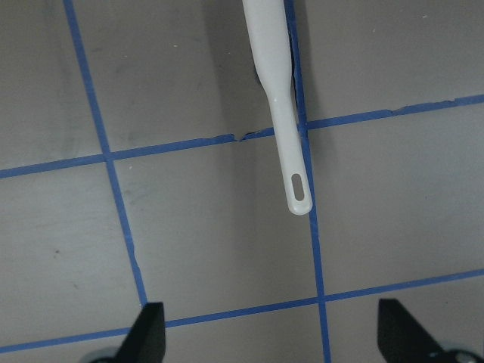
| tool tip to the brush handle @ [265, 14] | 28.6 centimetres. |
